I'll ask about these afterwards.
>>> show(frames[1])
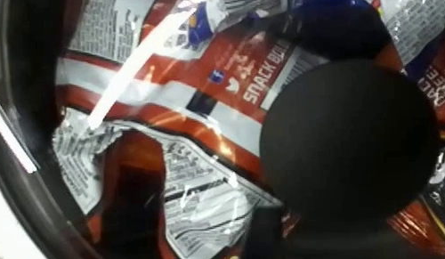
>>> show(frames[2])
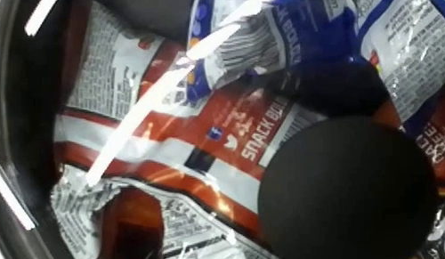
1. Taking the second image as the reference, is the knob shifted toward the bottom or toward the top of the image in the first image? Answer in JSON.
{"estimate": "toward the top"}
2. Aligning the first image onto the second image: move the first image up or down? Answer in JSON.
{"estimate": "down"}
